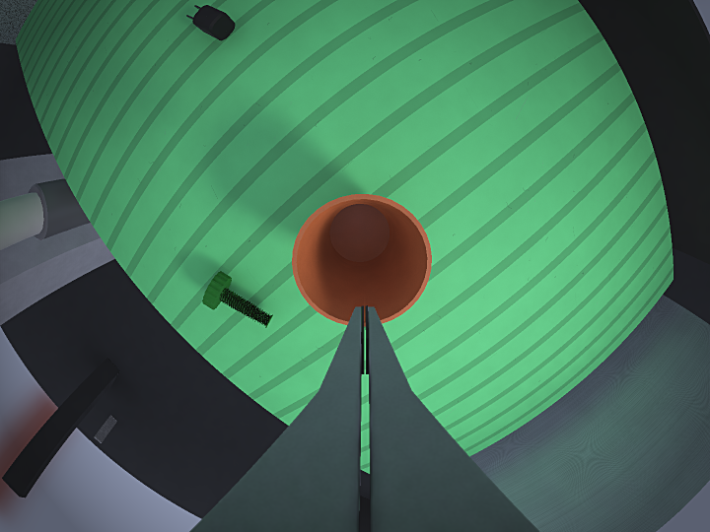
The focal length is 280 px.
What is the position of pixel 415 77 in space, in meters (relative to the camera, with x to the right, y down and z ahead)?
(0.055, -0.171, 0.210)

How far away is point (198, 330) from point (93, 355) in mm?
2218

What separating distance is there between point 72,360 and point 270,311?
276.7 cm

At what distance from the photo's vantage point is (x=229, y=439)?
1.602 meters

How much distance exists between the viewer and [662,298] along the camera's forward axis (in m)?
0.335

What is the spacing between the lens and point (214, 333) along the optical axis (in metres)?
0.298

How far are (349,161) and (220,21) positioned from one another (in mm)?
187

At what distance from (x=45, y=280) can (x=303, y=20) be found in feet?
3.914

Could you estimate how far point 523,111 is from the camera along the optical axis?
0.216 meters

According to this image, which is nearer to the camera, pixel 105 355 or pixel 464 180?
pixel 464 180

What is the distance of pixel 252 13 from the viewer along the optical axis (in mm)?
183

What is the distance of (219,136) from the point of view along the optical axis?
22.7cm

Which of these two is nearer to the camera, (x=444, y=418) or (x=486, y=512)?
(x=486, y=512)

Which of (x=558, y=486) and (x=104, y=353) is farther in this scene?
(x=104, y=353)

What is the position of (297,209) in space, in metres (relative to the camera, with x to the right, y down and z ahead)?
(-0.053, -0.052, 0.252)

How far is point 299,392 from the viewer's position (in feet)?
1.072

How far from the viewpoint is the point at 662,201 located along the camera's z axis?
0.235 meters

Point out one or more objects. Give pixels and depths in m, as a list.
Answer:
- bolt (232,299): 0.257 m
- charger (213,22): 0.157 m
- cup (361,258): 0.264 m
